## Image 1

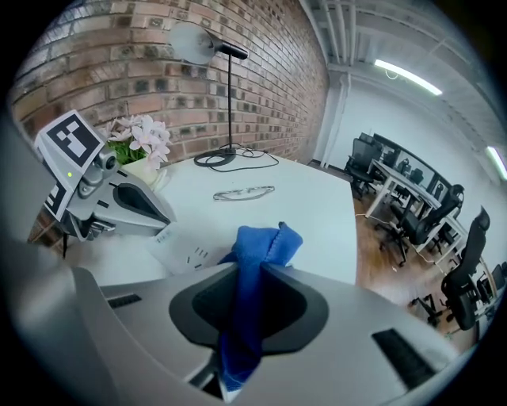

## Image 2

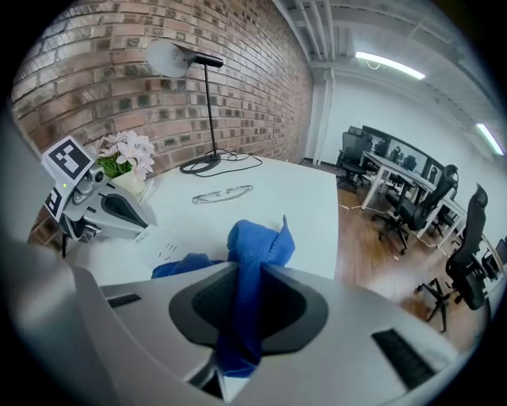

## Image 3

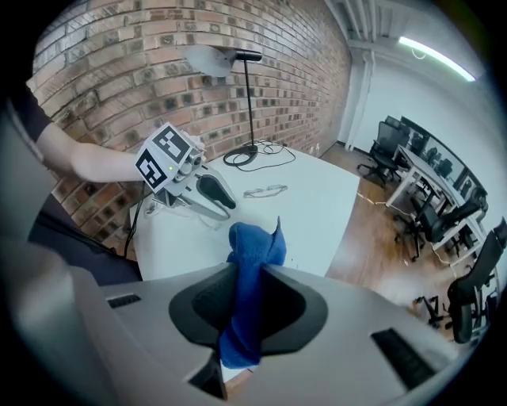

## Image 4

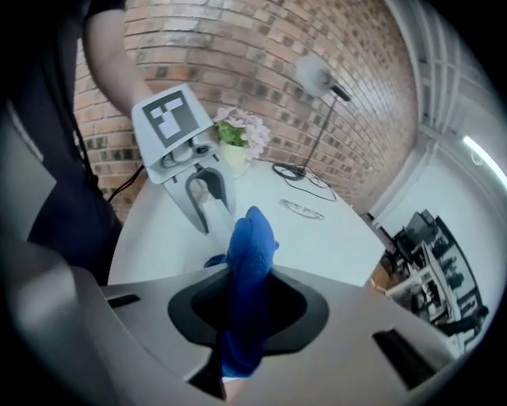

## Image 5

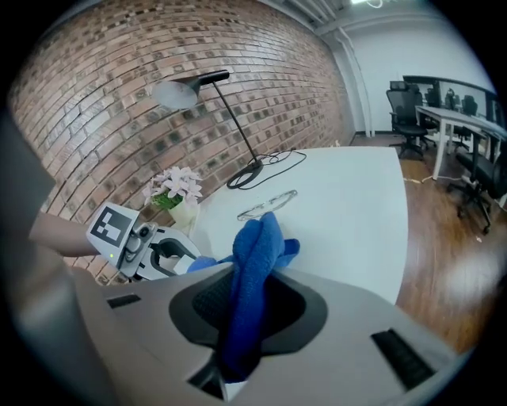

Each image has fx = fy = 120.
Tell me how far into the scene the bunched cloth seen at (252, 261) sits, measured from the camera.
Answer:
About 8.5 centimeters
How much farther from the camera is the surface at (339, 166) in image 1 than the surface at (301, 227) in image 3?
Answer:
255.5 centimeters
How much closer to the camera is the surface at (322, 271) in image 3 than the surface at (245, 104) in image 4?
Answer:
17.0 centimeters
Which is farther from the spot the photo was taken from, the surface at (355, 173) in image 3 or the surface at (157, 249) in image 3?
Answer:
The surface at (355, 173) in image 3
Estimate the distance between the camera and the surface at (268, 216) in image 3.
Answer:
About 31.8 centimeters
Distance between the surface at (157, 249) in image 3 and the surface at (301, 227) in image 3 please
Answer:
About 38.4 centimeters
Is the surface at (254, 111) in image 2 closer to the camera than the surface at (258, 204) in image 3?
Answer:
No
